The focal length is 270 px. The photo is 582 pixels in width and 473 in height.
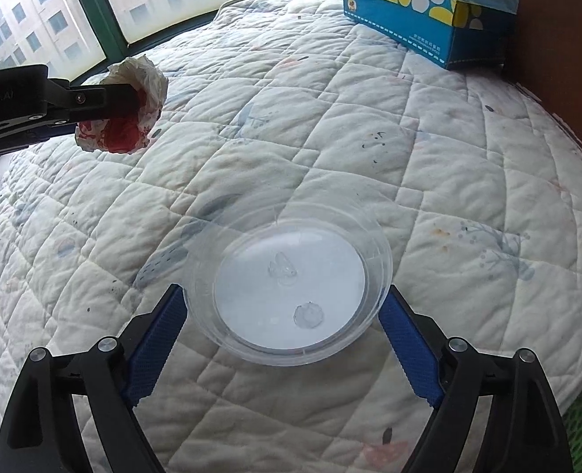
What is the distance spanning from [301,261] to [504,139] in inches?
7.97

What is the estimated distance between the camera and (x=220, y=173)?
19.3 cm

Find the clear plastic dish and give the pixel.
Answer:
(294, 278)

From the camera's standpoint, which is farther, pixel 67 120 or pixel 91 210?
pixel 91 210

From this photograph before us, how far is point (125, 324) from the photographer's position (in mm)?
146

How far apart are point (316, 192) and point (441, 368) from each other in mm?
130

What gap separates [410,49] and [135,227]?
1.157 ft

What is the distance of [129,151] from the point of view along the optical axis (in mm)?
132

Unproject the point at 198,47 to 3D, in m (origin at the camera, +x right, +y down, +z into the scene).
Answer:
(-0.150, -0.304, 0.347)

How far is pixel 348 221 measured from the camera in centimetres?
15.8

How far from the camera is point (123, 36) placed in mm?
388

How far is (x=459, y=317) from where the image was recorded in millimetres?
121

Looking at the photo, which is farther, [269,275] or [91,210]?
[91,210]

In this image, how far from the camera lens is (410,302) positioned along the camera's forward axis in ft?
0.429

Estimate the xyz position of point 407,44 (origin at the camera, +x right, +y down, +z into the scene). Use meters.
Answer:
(0.147, -0.231, 0.252)

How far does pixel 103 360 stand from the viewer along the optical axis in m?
0.061

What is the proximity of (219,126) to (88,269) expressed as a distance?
16.6 cm
